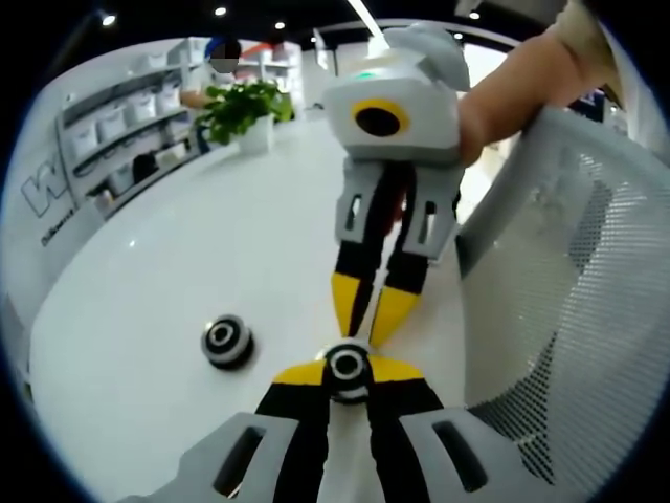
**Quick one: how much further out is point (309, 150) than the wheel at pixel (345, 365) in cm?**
48.1

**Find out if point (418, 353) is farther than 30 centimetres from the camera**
no

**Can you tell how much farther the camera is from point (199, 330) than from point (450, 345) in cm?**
2.5

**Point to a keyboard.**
not visible

